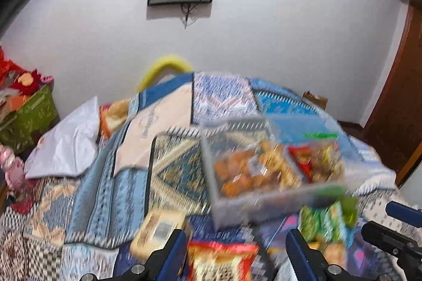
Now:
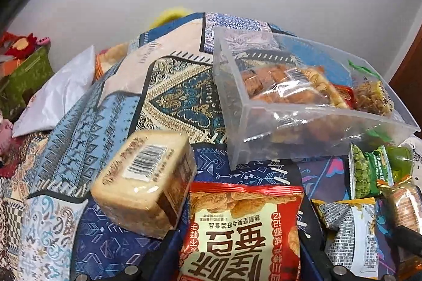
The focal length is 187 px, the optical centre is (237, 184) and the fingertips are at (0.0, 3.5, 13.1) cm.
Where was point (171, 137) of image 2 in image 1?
[175, 215]
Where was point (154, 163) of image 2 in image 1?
[167, 234]
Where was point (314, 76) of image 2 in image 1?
[271, 159]
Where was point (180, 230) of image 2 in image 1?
[185, 269]
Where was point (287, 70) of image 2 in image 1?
[249, 160]
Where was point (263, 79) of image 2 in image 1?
[232, 167]
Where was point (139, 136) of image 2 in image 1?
[154, 214]
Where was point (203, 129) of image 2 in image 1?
[196, 200]
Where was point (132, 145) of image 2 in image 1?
[151, 221]
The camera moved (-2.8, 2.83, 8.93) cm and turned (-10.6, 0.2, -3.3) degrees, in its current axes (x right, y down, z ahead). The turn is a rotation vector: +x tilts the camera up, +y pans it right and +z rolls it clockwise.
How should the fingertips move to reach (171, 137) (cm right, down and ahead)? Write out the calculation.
In image 1: (175, 215)
Lens distortion: too large to triangulate
Depth ≈ 12.9 cm
Right of the camera ≈ -4.8 cm
Down from the camera ≈ -3.5 cm
Offset = (right, down, depth) − fingertips = (-4.8, -3.5, 12.9) − (0.0, 3.5, 13.1) = (-4.8, -7.0, -0.2) cm
Is that point where the fingertips would close? no
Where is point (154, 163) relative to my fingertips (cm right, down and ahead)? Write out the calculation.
In image 1: (167, 234)
Lens distortion: too large to triangulate
Depth ≈ 11.0 cm
Right of the camera ≈ -5.3 cm
Down from the camera ≈ -1.4 cm
Offset = (right, down, depth) − fingertips = (-5.3, -1.4, 11.0) − (0.0, 3.5, 13.1) = (-5.3, -4.9, -2.1) cm
Is that point where the fingertips would close? no
